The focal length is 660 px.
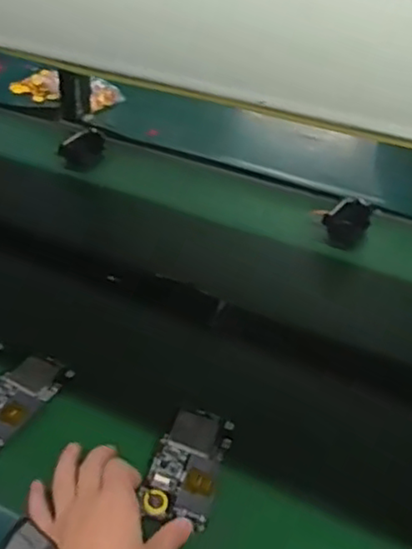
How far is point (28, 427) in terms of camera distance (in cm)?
64.5

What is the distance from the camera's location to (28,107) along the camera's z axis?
3.985 ft

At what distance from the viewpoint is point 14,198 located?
1.275 metres

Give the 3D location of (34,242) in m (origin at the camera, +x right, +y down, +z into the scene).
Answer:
(-0.353, -0.067, 1.353)

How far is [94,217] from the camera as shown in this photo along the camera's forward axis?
1374mm

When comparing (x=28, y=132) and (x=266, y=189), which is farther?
(x=28, y=132)

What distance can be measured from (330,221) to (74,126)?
0.508 meters

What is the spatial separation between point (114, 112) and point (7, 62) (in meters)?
0.353

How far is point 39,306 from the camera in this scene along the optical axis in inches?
54.79

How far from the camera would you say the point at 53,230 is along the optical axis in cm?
135.1

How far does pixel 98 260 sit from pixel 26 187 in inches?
8.97

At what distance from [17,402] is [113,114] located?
68.3 centimetres

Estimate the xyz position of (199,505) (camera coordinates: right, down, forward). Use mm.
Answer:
(-6, 200, 585)

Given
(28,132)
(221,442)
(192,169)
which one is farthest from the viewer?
(28,132)

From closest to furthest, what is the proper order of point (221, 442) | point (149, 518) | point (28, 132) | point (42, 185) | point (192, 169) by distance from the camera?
1. point (149, 518)
2. point (221, 442)
3. point (192, 169)
4. point (28, 132)
5. point (42, 185)

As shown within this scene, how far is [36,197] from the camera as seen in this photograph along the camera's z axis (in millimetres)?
1306

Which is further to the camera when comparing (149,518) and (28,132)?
(28,132)

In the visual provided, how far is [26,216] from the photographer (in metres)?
1.309

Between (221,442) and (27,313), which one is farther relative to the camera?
(27,313)

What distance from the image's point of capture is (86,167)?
104.3 cm

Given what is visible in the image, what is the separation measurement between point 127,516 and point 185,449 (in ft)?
0.402

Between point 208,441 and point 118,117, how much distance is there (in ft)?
2.397

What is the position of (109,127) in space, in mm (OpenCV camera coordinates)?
(-170, -261, 1153)
